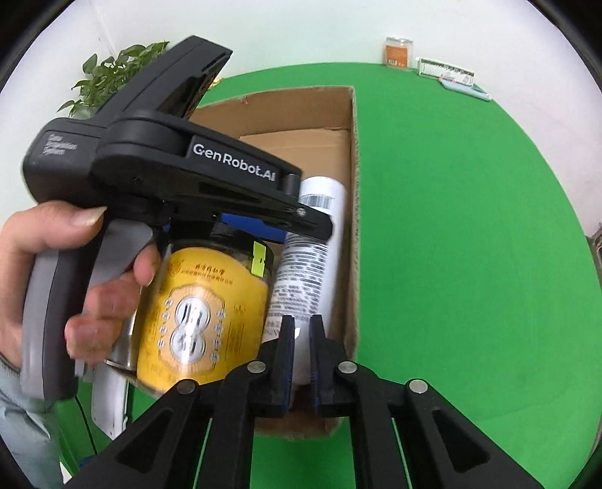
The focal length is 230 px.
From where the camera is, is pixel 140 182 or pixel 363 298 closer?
pixel 140 182

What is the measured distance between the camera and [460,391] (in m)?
0.120

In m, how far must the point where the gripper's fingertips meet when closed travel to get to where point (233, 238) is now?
0.066

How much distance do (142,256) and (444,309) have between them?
205 mm

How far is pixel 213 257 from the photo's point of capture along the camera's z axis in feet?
0.421

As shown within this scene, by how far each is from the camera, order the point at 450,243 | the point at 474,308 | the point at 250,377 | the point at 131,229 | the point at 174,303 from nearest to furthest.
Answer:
1. the point at 250,377
2. the point at 131,229
3. the point at 174,303
4. the point at 474,308
5. the point at 450,243

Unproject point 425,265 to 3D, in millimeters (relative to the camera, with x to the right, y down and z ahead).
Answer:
(103, 4, 173)

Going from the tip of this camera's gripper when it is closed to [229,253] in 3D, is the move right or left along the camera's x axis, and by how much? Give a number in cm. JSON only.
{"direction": "left", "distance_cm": 4.4}

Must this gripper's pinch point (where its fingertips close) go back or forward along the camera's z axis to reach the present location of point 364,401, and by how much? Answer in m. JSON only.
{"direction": "back", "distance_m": 0.071}

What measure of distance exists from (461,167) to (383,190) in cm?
12.4

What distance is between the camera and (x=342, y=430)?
0.135m

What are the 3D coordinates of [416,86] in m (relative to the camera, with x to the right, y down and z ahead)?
(0.251, -0.380, 0.352)

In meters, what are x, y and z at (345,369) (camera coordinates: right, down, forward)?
(0.016, 0.039, 0.076)

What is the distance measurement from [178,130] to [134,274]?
7.8cm

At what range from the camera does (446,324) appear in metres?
0.148

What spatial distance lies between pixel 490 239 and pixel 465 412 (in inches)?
6.28

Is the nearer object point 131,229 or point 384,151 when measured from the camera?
point 131,229

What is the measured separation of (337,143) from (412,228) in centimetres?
13.3

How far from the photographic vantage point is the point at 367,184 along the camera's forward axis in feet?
0.737

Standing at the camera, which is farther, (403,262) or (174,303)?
(403,262)

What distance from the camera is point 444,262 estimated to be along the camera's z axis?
0.171 meters

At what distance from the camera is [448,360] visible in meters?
0.134

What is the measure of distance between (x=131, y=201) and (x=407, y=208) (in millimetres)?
219

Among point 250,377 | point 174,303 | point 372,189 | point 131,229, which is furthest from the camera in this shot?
point 372,189

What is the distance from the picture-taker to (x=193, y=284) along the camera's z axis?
122 mm

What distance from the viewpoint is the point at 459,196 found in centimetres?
20.1

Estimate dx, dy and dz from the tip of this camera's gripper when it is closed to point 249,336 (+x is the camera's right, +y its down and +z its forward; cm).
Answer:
(-3.2, 1.0, 0.3)
